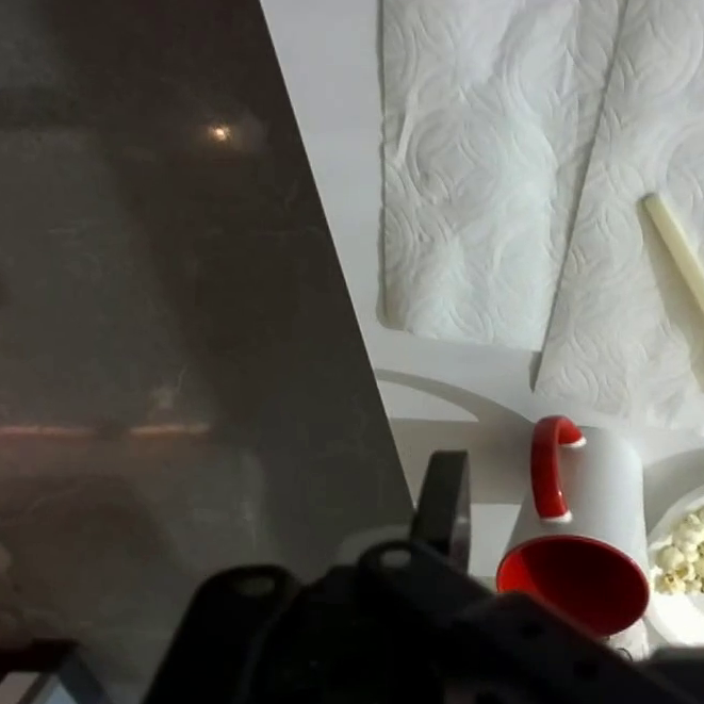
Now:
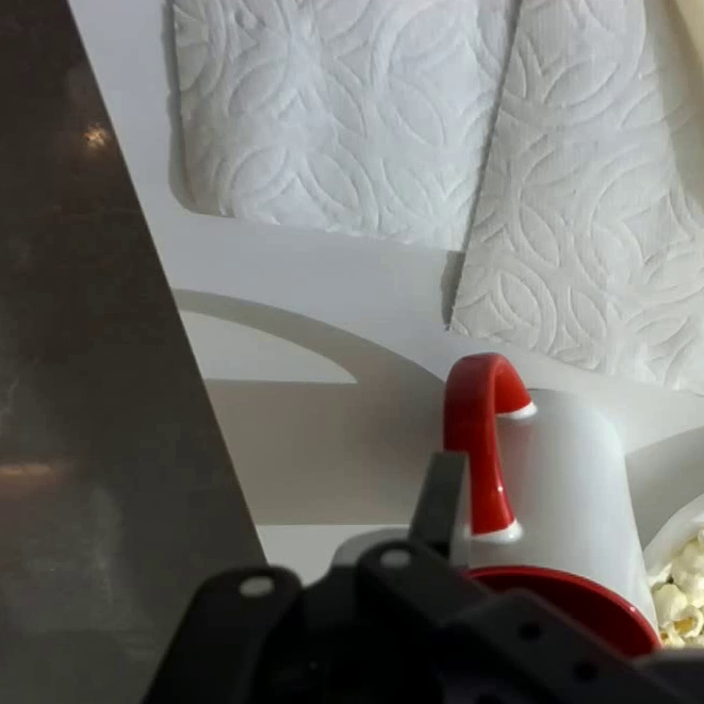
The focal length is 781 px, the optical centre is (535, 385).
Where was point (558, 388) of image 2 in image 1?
[600, 426]
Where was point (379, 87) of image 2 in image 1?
[495, 269]
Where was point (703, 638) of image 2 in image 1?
[697, 582]
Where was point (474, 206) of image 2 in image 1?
[548, 327]
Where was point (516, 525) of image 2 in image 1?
[568, 513]
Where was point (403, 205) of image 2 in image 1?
[507, 327]
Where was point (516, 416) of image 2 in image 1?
[572, 446]
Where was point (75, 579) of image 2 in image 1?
[227, 528]
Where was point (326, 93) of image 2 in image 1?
[466, 272]
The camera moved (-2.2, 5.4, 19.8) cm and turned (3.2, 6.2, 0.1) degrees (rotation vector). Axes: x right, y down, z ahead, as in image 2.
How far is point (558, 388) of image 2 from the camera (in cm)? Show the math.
In image 1: (600, 426)
Lens distortion: small
Corrected for the turn = (600, 426) rotated by (-3.2, -6.2, -0.1) degrees = (516, 470)
Disparity in y = 470 − 388 = 82 px
Pixels from centre = 470 − 385 = 85 px
Depth = (focal length × move down − pixels from centre × move ahead) / disparity = (781 × 5.4 − 85 × 19.8) / 82 = (4217.4 − 1683) / 82 = 2534.4 / 82 = 30.9 cm
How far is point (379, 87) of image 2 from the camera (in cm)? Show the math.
In image 1: (495, 269)
Lens distortion: small
Corrected for the turn = (495, 269) rotated by (-3.2, -6.2, -0.1) degrees = (410, 312)
Disparity in y = 312 − 87 = 225 px
Pixels from centre = 312 − 385 = -73 px
Depth = (focal length × move down − pixels from centre × move ahead) / disparity = (781 × 5.4 − (-73) × 19.8) / 225 = (4217.4 − (-1445.4)) / 225 = 5662.8 / 225 = 25.2 cm
